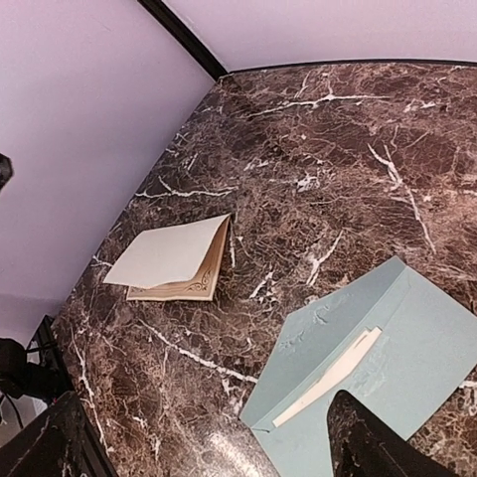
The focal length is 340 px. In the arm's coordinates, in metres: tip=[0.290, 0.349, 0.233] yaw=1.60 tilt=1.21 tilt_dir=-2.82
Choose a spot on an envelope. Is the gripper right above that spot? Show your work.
Envelope: at (422, 342)
Going straight down, the gripper lands at: (366, 432)
Error right in the picture ≈ 0.064 m
Error up in the picture ≈ 0.062 m
Picture right, in the arm's axes = (cos(yaw), sin(yaw)) = (cos(1.60), sin(1.60)) = (-0.029, 1.000)
Picture up, in the arm's axes = (-sin(yaw), cos(yaw)) = (-1.000, -0.029)
Move = error right × picture right + error up × picture up = 0.064 × (-0.029, 1.000) + 0.062 × (-1.000, -0.029) = (-0.064, 0.062) m
Target = tip + move = (0.290, 0.349) + (-0.064, 0.062) = (0.226, 0.411) m
Distance to move = √((-0.064)² + 0.062²) = 0.089 m
Lined up (within 0.02 m)? 0.089 ≥ 0.02, so no
